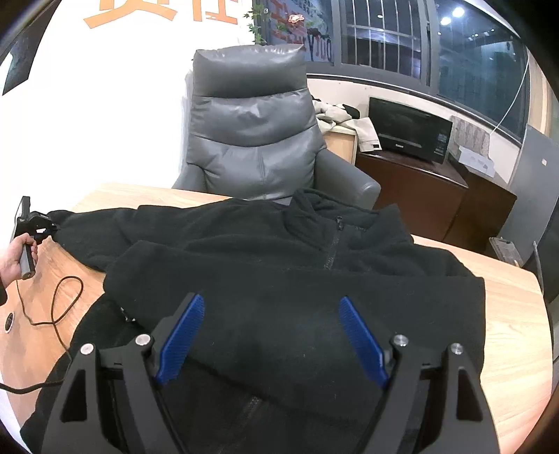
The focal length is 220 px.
### Estimate the distance that separates pixel <312, 74> and pixel <449, 189>.
[A] 1127 millimetres [B] 660 millimetres [C] 3290 millimetres [D] 1926 millimetres
A

### Estimate the distance that separates pixel <309, 244> and pixel <367, 135>.
[A] 3151 millimetres [B] 1401 millimetres [C] 934 millimetres [D] 2101 millimetres
C

### Estimate the distance that separates pixel <174, 148> and pixel <141, 130>.
[A] 126 millimetres [B] 673 millimetres [C] 386 millimetres [D] 221 millimetres
D

